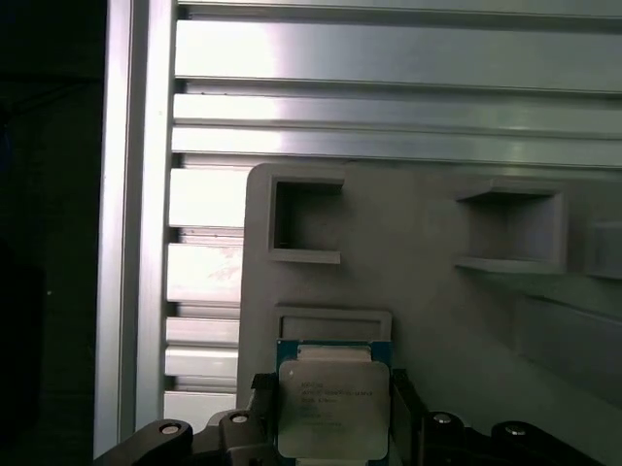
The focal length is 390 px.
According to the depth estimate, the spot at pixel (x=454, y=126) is 0.205 metres from the camera.
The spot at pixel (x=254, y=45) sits 0.206 metres from the camera.
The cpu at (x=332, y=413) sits 0.146 metres from the camera.
